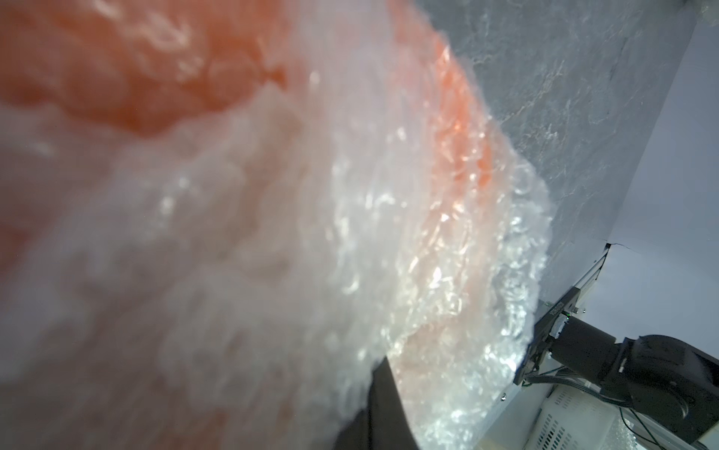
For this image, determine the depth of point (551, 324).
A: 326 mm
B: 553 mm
A: 326 mm
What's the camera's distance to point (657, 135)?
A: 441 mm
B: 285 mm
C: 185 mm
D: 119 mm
A: 441 mm
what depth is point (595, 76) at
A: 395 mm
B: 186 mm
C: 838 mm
B: 186 mm
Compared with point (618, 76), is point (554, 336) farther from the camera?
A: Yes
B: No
A: Yes
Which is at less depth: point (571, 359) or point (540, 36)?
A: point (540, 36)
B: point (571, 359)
A: point (540, 36)
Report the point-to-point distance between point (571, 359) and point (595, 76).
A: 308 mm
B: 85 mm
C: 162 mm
A: 308 mm
